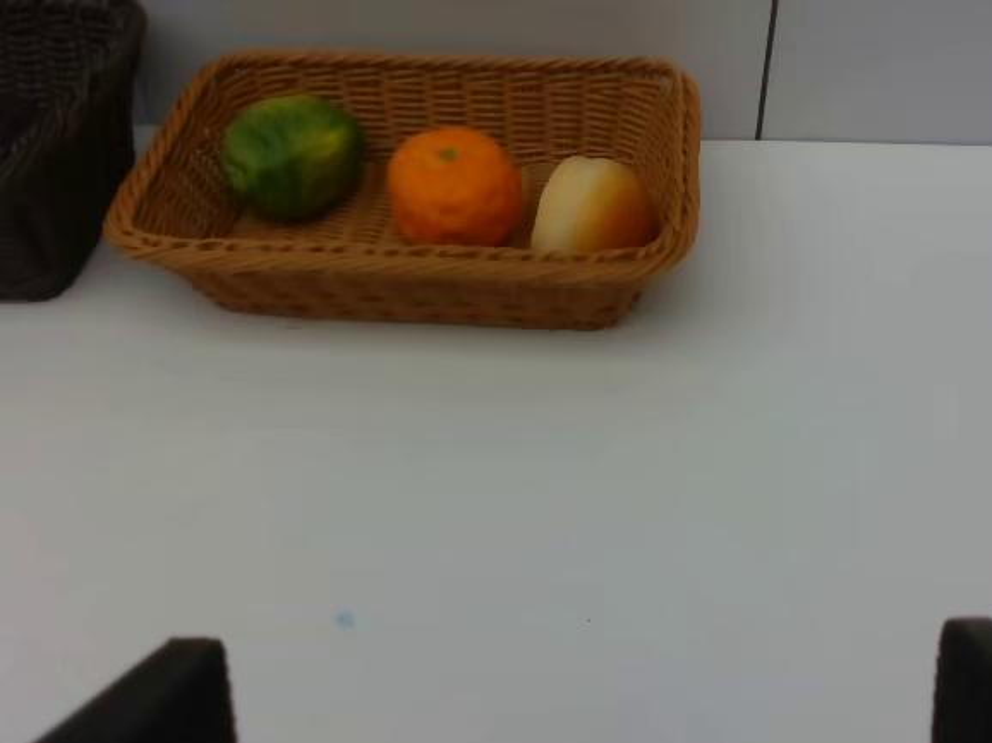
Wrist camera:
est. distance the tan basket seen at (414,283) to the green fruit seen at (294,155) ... 114 millimeters
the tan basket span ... 297 millimeters
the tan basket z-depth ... 516 millimeters
